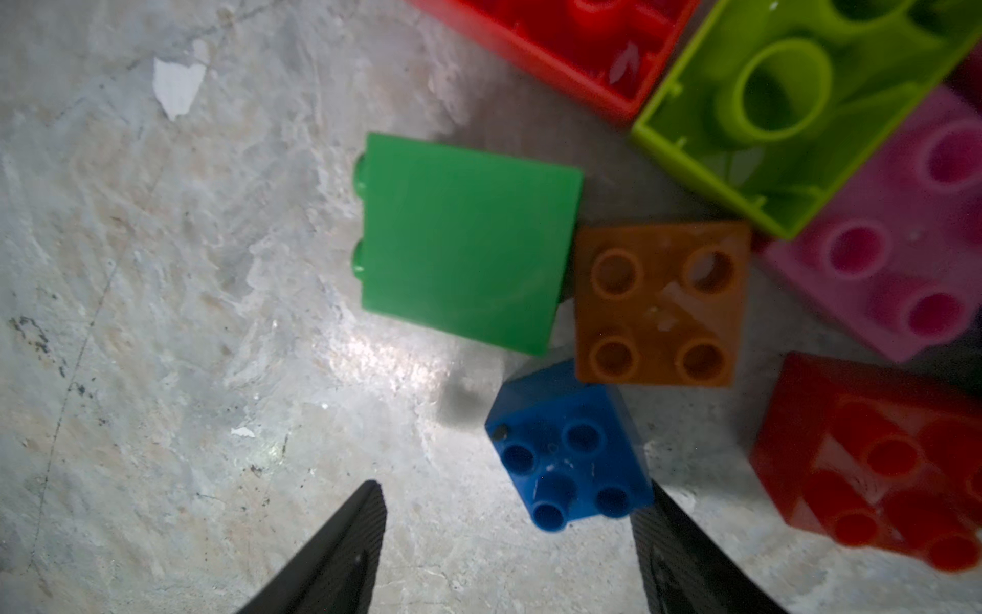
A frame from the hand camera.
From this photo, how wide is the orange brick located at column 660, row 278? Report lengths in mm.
Roughly 31 millimeters.
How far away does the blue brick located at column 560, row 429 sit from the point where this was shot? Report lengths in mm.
Roughly 80 millimeters.
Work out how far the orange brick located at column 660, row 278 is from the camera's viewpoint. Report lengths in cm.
Roughly 6.6 centimeters.
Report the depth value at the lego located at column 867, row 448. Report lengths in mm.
Roughly 66 millimeters.
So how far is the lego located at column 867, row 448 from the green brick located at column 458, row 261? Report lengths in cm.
Roughly 8.5 centimeters.
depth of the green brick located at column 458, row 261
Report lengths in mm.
Roughly 64 millimeters.
